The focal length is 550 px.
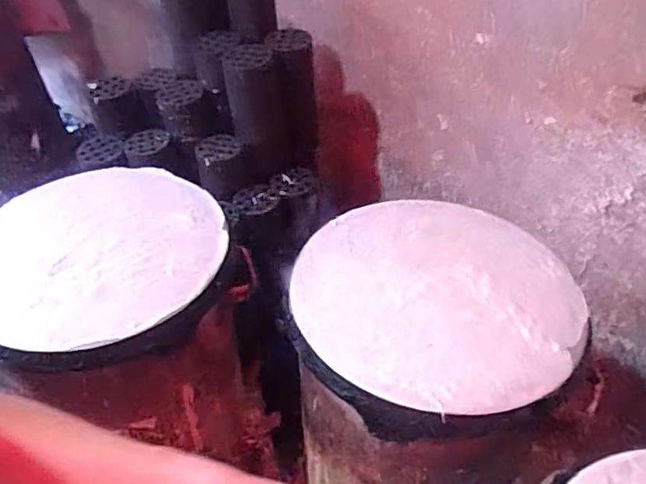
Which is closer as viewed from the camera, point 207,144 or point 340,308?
point 340,308

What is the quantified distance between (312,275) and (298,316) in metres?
0.07

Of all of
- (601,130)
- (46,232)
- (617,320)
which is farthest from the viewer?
(617,320)

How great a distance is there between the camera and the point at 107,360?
26.64 inches

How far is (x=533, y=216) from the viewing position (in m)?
1.21

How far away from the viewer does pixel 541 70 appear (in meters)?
1.07

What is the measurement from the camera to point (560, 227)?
46.80 inches

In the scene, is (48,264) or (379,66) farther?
(379,66)

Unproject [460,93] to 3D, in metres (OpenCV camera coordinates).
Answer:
(0.294, -0.317, 1.196)

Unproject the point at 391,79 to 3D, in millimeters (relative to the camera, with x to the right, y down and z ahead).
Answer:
(154, -371, 1265)

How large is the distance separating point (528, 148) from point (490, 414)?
2.348 feet

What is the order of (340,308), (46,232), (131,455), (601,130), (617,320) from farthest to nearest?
(617,320)
(601,130)
(46,232)
(340,308)
(131,455)

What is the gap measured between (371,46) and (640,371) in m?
0.94

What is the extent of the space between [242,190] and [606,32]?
0.72 metres

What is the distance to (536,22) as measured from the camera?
1.03 meters

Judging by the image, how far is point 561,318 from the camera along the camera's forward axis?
2.280 ft

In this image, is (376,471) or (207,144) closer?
(376,471)

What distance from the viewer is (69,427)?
1.121 ft

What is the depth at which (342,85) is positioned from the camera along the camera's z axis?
131.7 centimetres

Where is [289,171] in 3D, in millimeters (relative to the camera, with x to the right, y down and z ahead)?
(-70, -149, 1157)

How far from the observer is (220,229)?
811 mm

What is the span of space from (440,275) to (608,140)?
534mm

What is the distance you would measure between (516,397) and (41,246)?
654 millimetres
